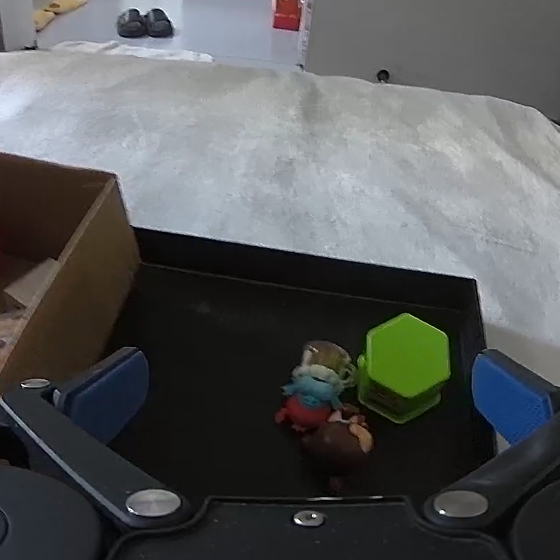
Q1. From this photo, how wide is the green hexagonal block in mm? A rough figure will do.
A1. 47

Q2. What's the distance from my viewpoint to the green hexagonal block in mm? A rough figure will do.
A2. 276

